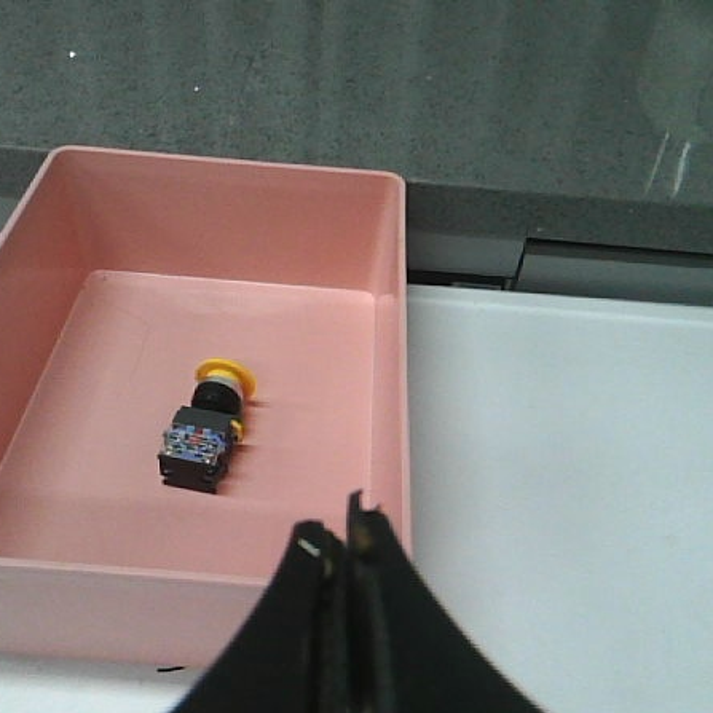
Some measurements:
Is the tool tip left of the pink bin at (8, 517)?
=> no
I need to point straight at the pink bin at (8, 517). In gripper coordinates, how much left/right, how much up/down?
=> 184 mm to the left, 164 mm down
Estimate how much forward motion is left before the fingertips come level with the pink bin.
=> 284 mm
